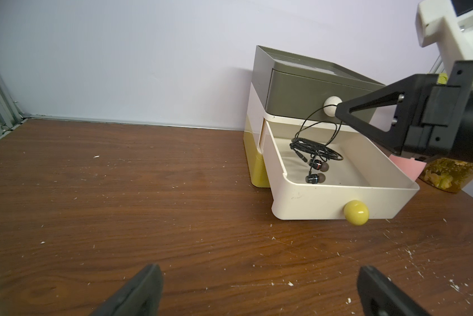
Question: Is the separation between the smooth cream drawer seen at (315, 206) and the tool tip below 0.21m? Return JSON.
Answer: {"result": true}

